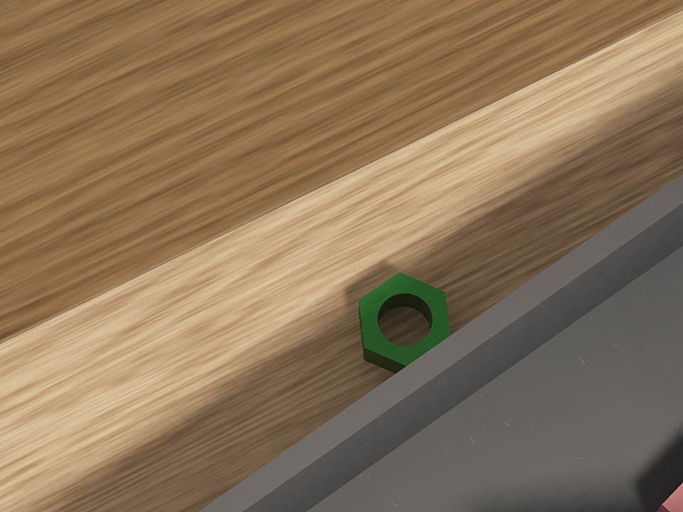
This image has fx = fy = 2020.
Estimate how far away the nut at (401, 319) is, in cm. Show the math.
True size ≈ 3.7 cm
Edge pixels: (362, 347), (443, 291)
Size in pixels = sqrt((443 - 362)^2 + (347 - 291)^2) = 98 px
Distance from the camera = focal length * true size / size in pixels = 2020 * 3.7 / 98 = 76.3 cm
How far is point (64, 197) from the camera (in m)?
1.615
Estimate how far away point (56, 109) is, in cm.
163.9
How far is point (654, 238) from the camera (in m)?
0.720
